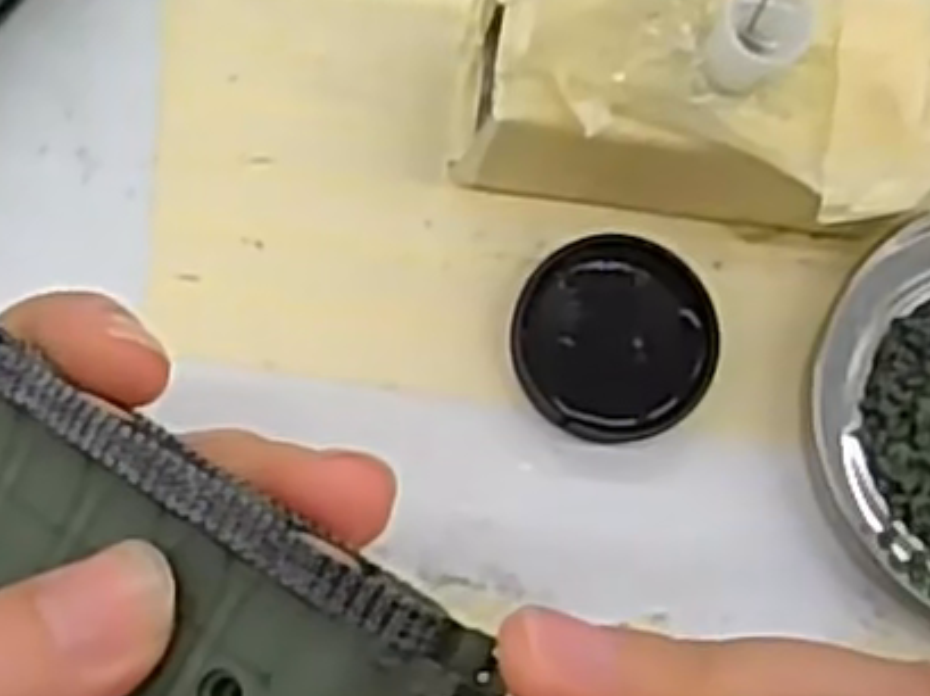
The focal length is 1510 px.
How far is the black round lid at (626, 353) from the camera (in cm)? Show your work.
Edge pixels: (613, 233), (613, 446)
True size ≈ 3.8 cm
Apparent size = 446 − 233 = 213 px
Depth = focal length × true size / apparent size = 1510 × 3.8 / 213 = 26.9 cm
